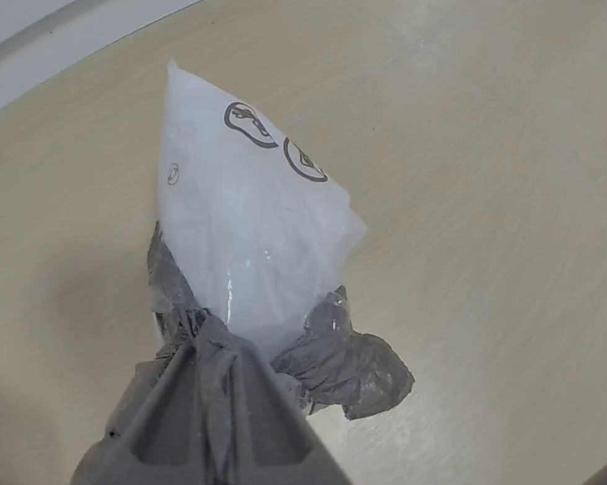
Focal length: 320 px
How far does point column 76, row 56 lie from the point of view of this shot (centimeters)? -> The depth is 28.6 cm.
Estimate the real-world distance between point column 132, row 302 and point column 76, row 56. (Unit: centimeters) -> About 32.1 cm.
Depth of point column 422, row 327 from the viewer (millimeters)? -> That's 235 mm.
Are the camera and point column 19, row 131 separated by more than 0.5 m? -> No.
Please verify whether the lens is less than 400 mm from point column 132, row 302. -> Yes.
